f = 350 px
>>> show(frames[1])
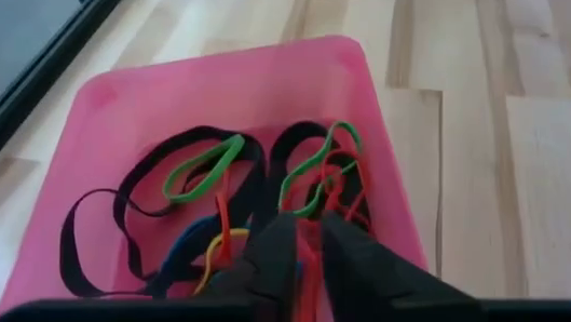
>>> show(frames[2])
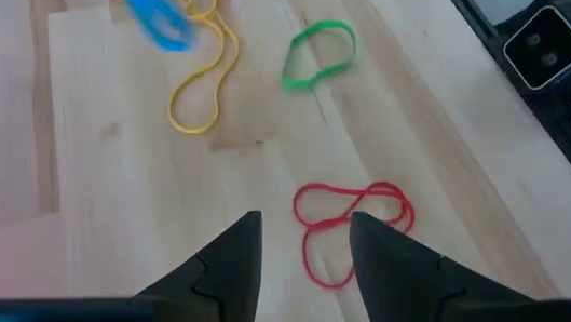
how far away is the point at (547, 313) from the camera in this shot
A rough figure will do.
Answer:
4 cm
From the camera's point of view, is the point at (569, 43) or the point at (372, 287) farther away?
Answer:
the point at (569, 43)
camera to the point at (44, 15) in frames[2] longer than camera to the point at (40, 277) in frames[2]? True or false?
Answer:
true
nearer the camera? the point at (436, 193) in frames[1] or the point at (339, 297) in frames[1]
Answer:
the point at (339, 297) in frames[1]
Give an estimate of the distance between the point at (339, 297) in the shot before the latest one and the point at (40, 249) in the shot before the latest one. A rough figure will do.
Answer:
17 cm
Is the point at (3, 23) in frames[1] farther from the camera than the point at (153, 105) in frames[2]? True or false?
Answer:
true
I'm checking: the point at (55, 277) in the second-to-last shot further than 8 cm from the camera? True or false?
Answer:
true
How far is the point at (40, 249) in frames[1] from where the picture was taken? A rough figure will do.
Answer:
17 cm
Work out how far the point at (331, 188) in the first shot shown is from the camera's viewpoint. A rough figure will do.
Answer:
21 cm
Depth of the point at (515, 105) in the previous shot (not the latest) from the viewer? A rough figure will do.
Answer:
26 cm
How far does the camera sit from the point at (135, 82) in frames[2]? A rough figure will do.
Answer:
23 cm
